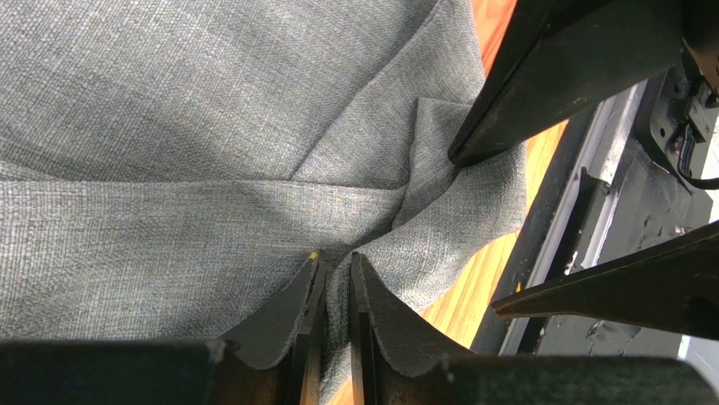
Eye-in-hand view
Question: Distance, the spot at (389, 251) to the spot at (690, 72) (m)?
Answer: 0.284

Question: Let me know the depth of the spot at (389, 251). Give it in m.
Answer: 0.152

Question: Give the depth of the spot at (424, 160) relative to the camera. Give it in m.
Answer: 0.173

